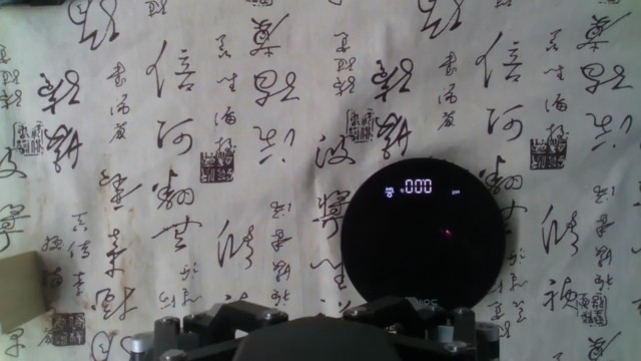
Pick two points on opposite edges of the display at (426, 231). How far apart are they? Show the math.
Physical size ~ 14.4 cm
Opposite edges: (343, 223), (504, 240)
Size in pixels = sqrt((504 - 343)**2 + (240 - 223)**2) = 162 px
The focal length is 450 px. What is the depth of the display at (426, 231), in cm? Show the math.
Depth = focal length * physical size / size in pixels = 450 * 14.4 / 162 = 40.0 cm
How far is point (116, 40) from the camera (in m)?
0.407
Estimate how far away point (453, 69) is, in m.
0.416
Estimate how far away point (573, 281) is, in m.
0.422
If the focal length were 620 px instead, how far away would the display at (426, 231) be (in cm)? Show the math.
Depth = focal length * physical size / size in pixels = 620 * 14.4 / 162 = 55.1 cm
